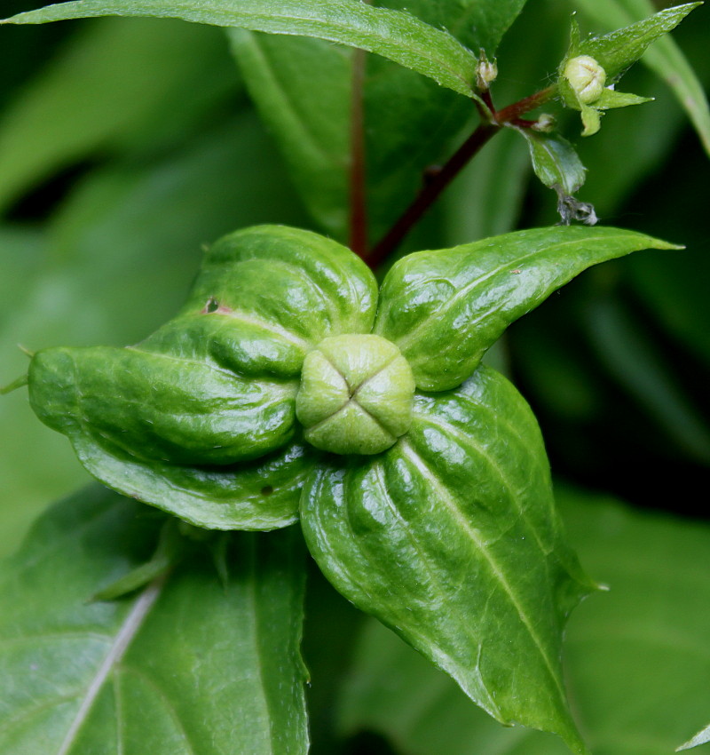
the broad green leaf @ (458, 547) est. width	2 cm
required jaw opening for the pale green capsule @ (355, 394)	1 cm
